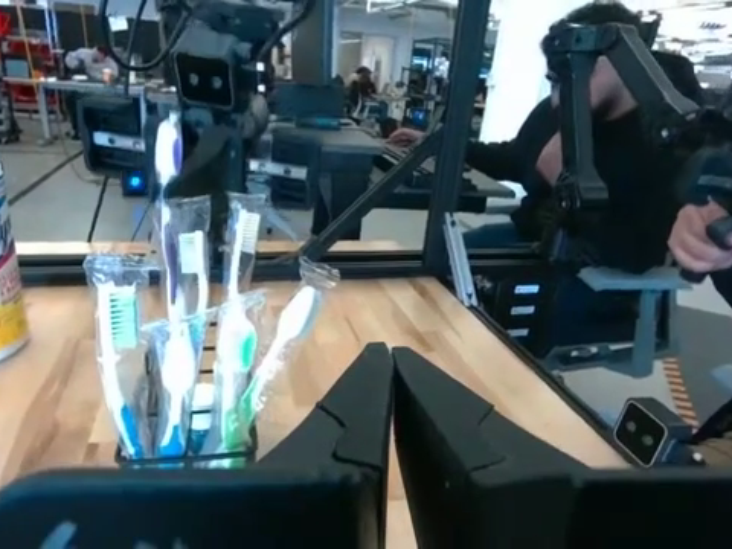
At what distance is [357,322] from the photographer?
657mm

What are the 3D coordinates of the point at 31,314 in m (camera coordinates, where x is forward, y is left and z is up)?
(0.574, 0.404, -0.049)

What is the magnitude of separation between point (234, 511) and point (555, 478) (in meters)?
0.03

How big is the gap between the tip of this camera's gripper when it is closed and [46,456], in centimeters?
38.7

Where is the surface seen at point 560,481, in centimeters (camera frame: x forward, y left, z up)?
(4.0, -1.6, -1.7)

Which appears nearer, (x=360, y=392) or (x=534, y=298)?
(x=360, y=392)

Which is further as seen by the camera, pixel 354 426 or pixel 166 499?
pixel 354 426

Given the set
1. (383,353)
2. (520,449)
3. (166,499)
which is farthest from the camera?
(383,353)

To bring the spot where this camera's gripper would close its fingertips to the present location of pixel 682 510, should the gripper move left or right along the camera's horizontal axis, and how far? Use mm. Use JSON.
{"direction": "right", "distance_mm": 18}

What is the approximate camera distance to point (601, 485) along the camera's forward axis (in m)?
0.04

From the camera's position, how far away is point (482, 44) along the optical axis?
655 millimetres

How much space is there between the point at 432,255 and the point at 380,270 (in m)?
0.08

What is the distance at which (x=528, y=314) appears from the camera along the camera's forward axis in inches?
34.41

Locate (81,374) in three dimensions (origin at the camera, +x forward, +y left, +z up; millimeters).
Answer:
(478, 285, -100)

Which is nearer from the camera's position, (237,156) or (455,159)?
(237,156)

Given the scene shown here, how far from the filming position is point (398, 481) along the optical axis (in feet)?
1.31

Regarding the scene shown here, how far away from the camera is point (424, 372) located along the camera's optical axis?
0.297 feet

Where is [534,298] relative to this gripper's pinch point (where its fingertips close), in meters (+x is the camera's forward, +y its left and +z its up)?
(0.758, -0.285, -0.021)

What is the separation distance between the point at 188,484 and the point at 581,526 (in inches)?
1.16

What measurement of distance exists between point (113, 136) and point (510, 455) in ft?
1.34

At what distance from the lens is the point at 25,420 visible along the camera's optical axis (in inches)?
16.01

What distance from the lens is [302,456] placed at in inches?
2.39

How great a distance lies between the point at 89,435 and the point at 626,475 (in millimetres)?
458

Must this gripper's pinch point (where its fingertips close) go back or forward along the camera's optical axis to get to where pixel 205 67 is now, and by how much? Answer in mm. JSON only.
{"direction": "forward", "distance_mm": 255}

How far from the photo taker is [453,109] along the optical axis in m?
0.68

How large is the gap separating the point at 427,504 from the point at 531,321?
0.85m

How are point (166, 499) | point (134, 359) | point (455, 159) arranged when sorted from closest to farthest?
1. point (166, 499)
2. point (134, 359)
3. point (455, 159)
